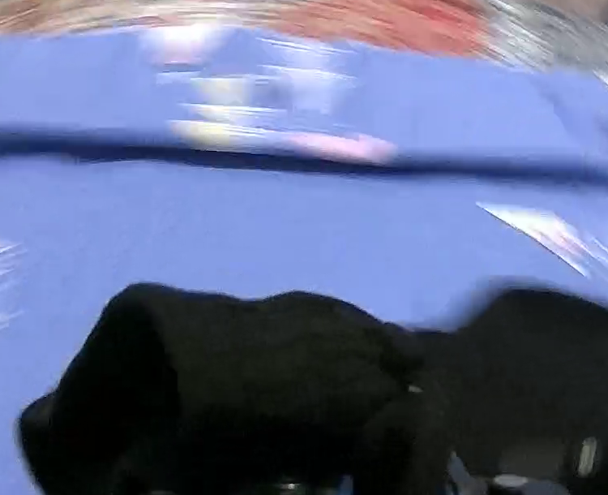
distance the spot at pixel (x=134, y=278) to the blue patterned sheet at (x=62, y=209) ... 12 centimetres
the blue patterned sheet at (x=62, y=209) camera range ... 44 centimetres
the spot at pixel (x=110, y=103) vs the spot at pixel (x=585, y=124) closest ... the spot at pixel (x=110, y=103)
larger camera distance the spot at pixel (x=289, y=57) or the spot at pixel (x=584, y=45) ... the spot at pixel (x=584, y=45)
